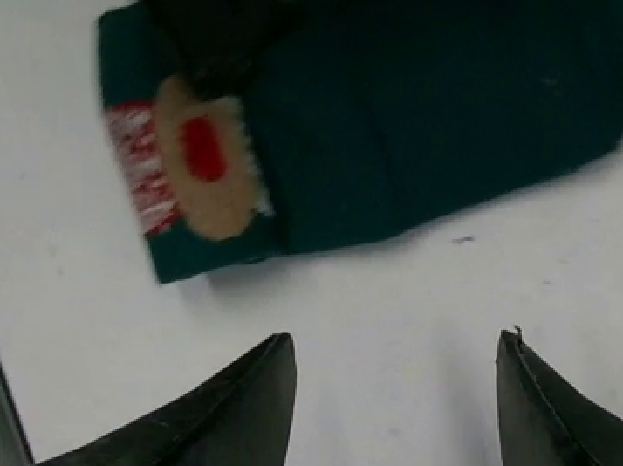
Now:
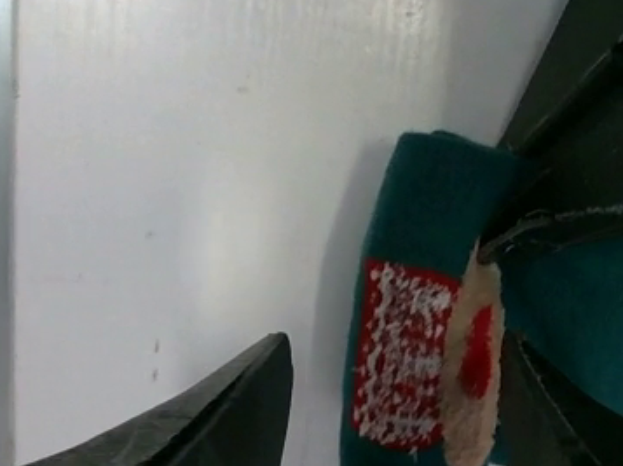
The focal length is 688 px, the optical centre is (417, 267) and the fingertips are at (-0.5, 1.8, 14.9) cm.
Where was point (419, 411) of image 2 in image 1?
[159, 198]
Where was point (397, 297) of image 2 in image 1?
[120, 129]
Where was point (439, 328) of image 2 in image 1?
[149, 136]
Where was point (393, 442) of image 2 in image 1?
[153, 227]
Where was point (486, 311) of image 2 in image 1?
[198, 120]
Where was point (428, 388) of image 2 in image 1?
[160, 180]
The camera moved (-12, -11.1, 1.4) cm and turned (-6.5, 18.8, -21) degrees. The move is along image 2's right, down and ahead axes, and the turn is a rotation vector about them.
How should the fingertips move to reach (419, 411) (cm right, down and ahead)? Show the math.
In image 1: (159, 198)
Lens distortion: small
Without the rotation = (159, 198) rotated by (6.5, -18.8, 21) degrees = (-82, -60)
Shift in x = -82 - 419 = -501 px
Pixels from centre = -82 - 417 = -499 px
Depth = (focal length * move right - pixels from centre * move ahead) / shift = (688 * (-12) - (-499) * 1.4) / (-501) = (-8256 - (-698.6)) / (-501) = -7557.4 / (-501) = 15.1 cm
Right of the camera = (x - centre x) * depth / focal length = (419 - 417) * 15.1 / 688 = 0.0 cm
Down from the camera = (y - centre y) * depth / focal length = (411 - 267) * 15.1 / 688 = 3.2 cm
Offset = (right, down, depth) - fingertips = (0.0, 3.2, 15.1) - (-0.5, 1.8, 14.9) = (0.5, 1.4, 0.2) cm
Would closing now pinch that exact spot? yes
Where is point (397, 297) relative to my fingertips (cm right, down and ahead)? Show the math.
In image 1: (120, 129)
Lens distortion: small
Without the rotation = (120, 129) rotated by (6.5, -18.8, 21) degrees = (-108, -168)
Shift in x = -108 - 397 = -505 px
Pixels from centre = -108 - 417 = -525 px
Depth = (focal length * move right - pixels from centre * move ahead) / shift = (688 * (-12) - (-525) * 1.4) / (-505) = (-8256 - (-735)) / (-505) = -7521 / (-505) = 14.9 cm
Right of the camera = (x - centre x) * depth / focal length = (397 - 417) * 14.9 / 688 = -0.4 cm
Down from the camera = (y - centre y) * depth / focal length = (297 - 267) * 14.9 / 688 = 0.6 cm
Offset = (right, down, depth) - fingertips = (-0.4, 0.6, 14.9) - (-0.5, 1.8, 14.9) = (0.1, -1.2, 0.0) cm
Would closing now pinch that exact spot? maybe
